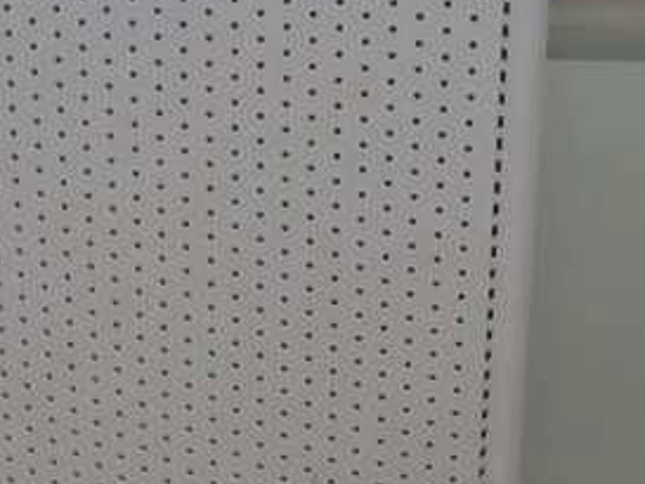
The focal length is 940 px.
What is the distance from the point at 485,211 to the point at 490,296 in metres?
0.057

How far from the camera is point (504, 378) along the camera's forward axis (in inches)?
24.51

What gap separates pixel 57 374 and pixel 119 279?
0.087 m

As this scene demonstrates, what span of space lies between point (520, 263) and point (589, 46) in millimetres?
560

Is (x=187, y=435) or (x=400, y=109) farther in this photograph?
(x=187, y=435)

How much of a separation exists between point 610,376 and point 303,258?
628mm

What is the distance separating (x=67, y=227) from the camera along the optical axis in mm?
675

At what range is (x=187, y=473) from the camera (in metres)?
0.674

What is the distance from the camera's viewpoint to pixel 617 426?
112.6 cm

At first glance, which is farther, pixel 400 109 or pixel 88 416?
pixel 88 416

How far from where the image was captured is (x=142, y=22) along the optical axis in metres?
0.647

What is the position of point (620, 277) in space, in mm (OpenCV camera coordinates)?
(362, 42, 1106)

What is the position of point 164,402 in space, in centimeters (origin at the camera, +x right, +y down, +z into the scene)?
(-11.3, 11.6, 67.2)

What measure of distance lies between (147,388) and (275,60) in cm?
24.6

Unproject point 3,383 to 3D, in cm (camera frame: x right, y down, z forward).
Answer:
(-23.3, 10.5, 69.9)

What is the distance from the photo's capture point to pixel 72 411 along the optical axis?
2.263 feet

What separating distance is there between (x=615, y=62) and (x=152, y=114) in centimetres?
63.7

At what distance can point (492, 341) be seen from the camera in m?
0.619

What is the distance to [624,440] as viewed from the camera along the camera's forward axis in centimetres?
112.6

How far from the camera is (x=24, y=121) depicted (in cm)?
67.3
